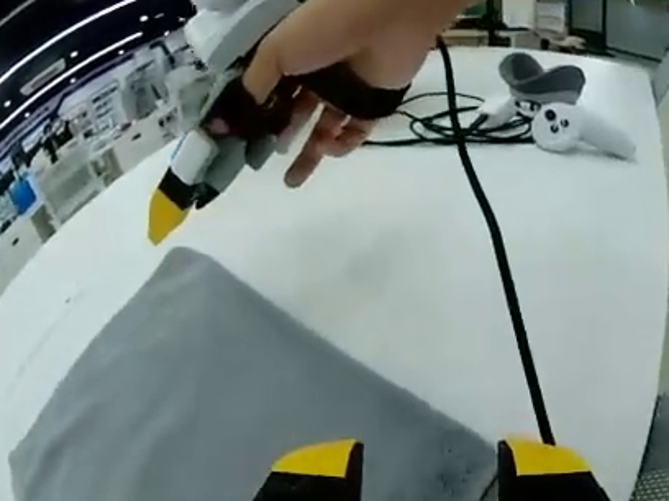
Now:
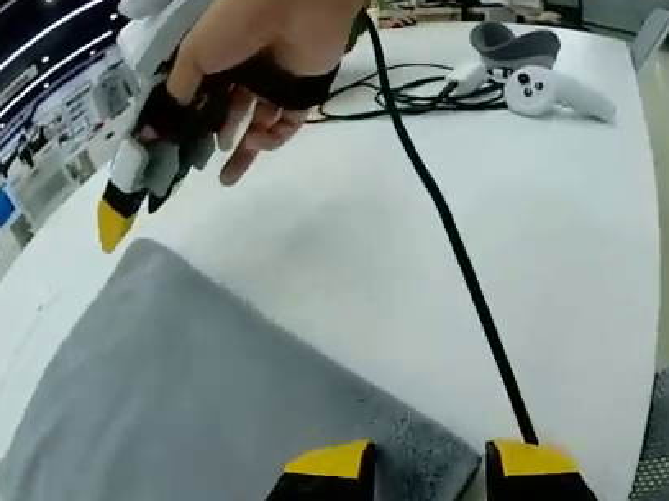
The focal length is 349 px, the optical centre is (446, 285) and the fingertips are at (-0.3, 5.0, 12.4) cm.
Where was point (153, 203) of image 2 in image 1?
[203, 199]
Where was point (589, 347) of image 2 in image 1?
[602, 368]
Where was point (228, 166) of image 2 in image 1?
[293, 168]
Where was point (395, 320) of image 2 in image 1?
[434, 335]
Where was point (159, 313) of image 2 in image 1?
[200, 317]
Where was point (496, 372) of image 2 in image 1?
[521, 382]
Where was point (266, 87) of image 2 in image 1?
[337, 95]
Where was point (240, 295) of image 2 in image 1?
[285, 307]
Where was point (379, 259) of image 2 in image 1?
[419, 280]
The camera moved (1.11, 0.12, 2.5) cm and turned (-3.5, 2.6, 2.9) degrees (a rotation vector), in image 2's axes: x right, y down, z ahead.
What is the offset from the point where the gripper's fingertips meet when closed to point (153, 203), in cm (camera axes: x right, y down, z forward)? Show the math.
In image 1: (203, 199)
Lens distortion: too large to triangulate
Depth by eye: about 17.5 cm
Right of the camera: about -20.6 cm
Down from the camera: about -5.7 cm
From the fingertips = (right, down, depth) - fingertips = (-20.6, -5.7, 17.5) - (-0.3, 5.0, 12.4) = (-20.3, -10.7, 5.1) cm
Is that point where the fingertips would close? no
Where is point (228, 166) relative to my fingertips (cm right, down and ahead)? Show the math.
In image 1: (293, 168)
Lens distortion: too large to triangulate
Depth by eye: about 18.9 cm
Right of the camera: about -14.4 cm
Down from the camera: about -7.9 cm
From the fingertips = (right, down, depth) - fingertips = (-14.4, -7.9, 18.9) - (-0.3, 5.0, 12.4) = (-14.1, -12.9, 6.5) cm
Is that point where the fingertips would close? no
